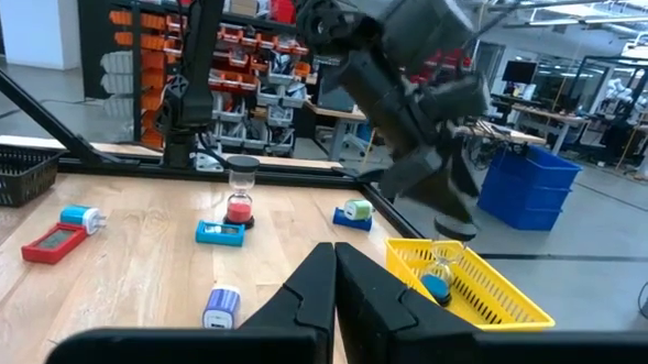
If you pull the red digital timer toward the centre of the photo, on which side of it are you, right or left?
Answer:
right
Scanning the gripper left-to-right across the camera view, does it line up with the red digital timer after or before crossing where it is now?
Answer:
before
